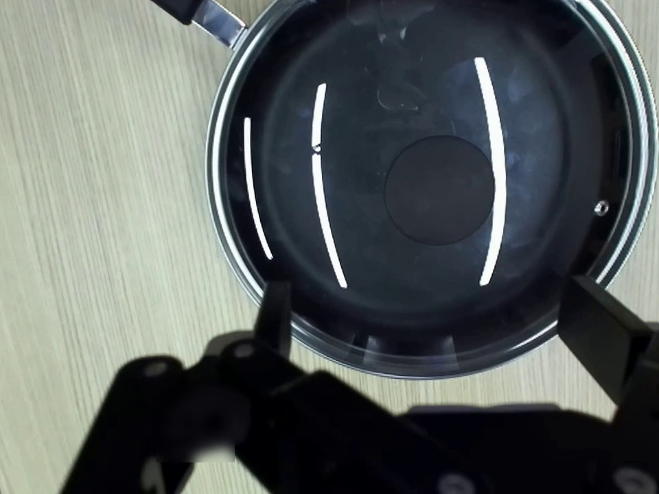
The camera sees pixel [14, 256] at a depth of 40.7 cm.
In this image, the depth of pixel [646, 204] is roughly 31.6 cm.
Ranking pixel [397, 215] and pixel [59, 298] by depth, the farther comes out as pixel [59, 298].
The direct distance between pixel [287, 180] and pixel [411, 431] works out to 30.8 cm.
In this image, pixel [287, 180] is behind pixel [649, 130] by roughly 7.1 cm.
